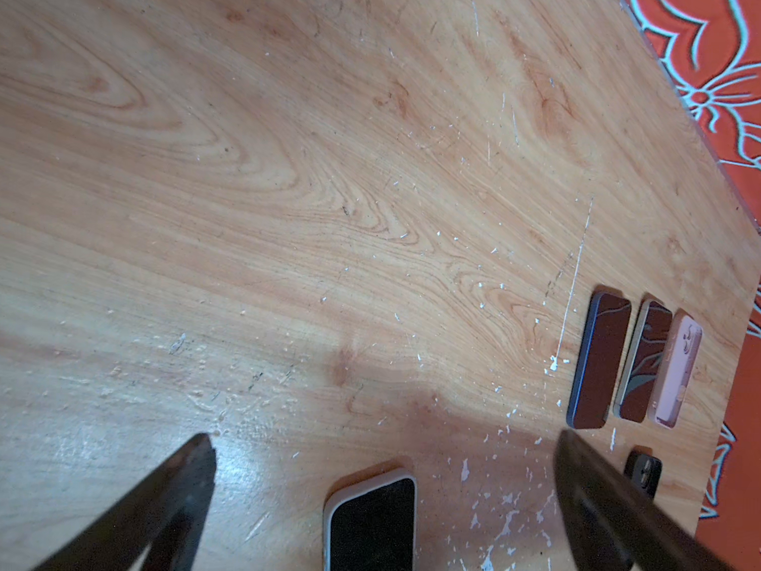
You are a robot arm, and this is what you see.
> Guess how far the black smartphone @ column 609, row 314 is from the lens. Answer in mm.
386 mm from the camera.
